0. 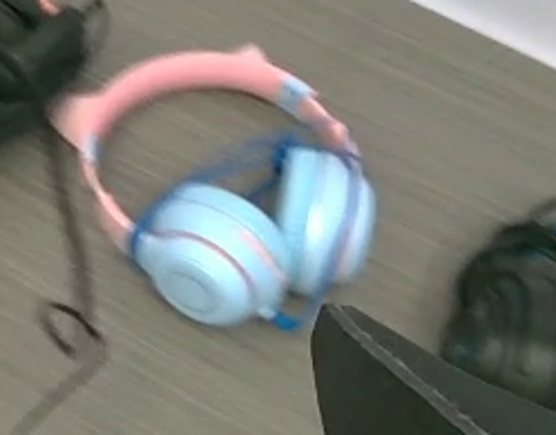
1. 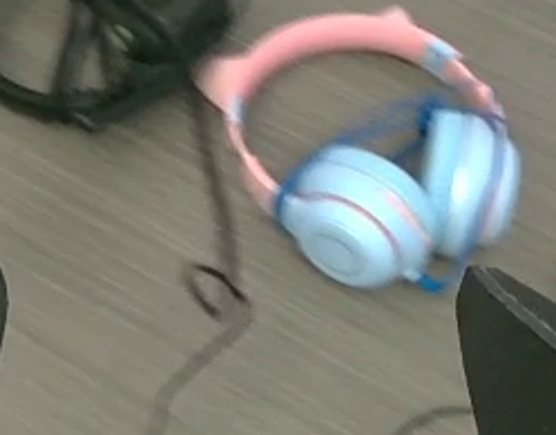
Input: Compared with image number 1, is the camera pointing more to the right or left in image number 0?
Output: right
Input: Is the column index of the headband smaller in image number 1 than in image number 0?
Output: no
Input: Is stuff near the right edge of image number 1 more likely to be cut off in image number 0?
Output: no
